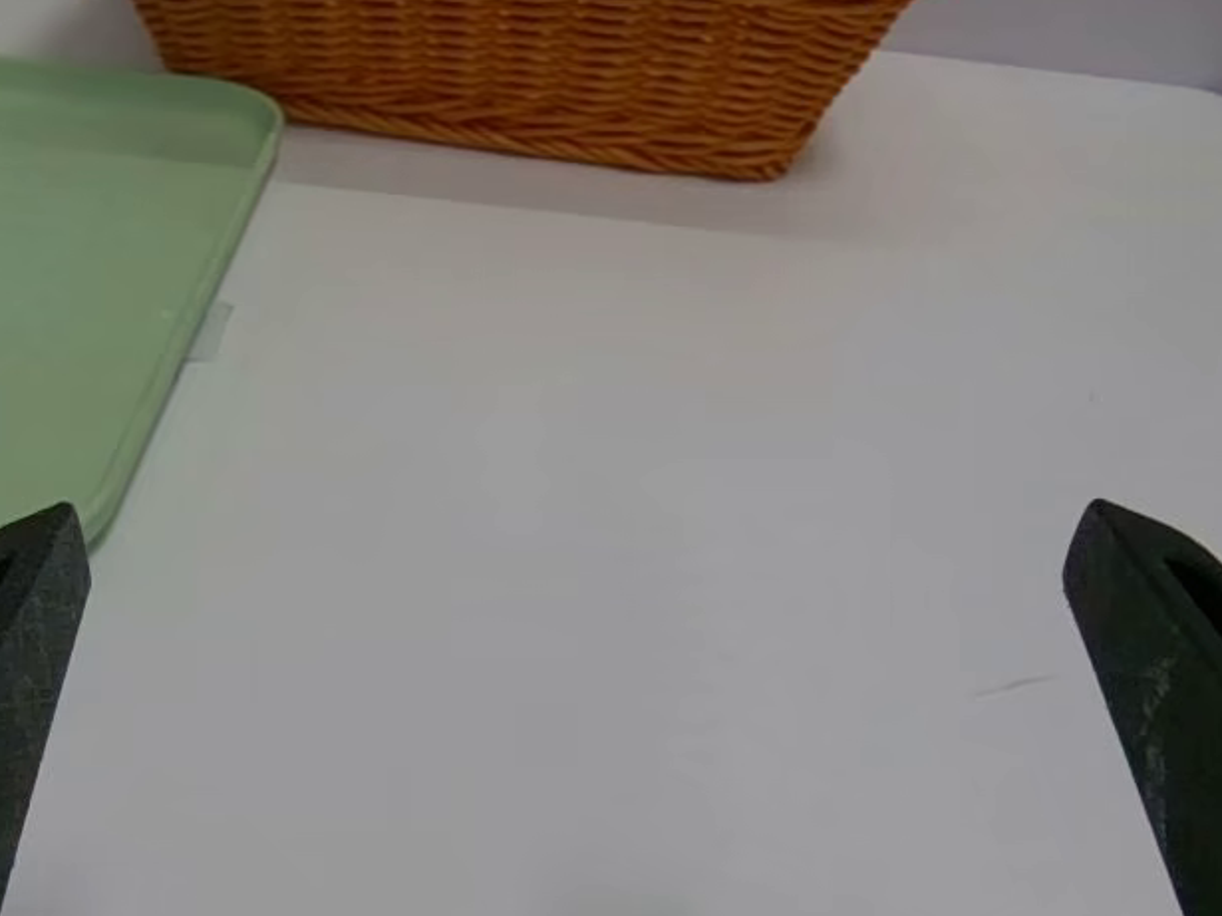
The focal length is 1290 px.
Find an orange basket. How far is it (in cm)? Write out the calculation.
Location: (463, 12)
Endpoints: (148, 28), (887, 28)
Size in the image = 887 - 148 = 739 px
Actual size: about 24.1 cm
Depth = focal length * actual size / size in the image = 1290 * 24.1 / 739 = 42.1 cm
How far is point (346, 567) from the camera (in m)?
0.280
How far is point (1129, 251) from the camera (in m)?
0.433
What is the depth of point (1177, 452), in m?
0.339
